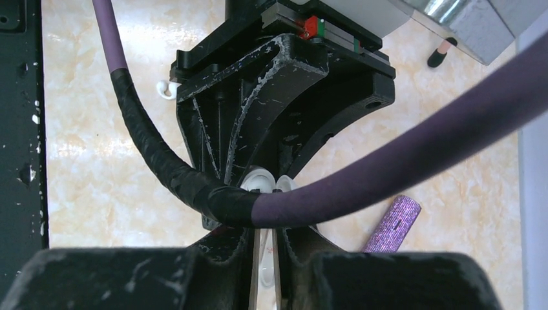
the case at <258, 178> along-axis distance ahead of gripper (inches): 0.4
